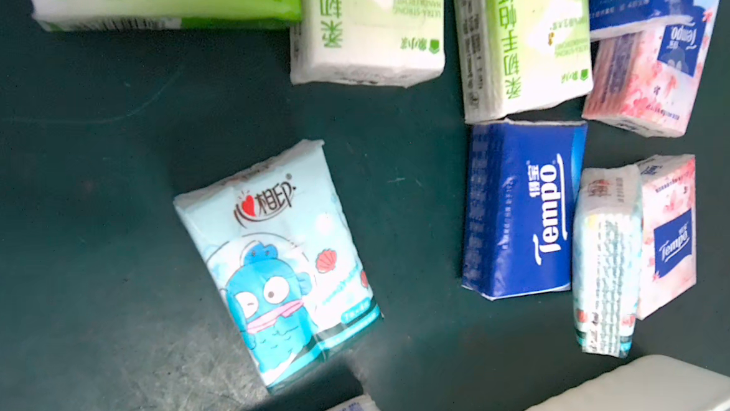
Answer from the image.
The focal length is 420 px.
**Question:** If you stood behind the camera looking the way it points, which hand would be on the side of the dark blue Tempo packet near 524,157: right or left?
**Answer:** right

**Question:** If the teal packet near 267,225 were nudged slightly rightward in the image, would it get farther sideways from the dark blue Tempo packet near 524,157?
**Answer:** no

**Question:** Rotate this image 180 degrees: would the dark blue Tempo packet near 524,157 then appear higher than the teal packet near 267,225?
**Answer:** no

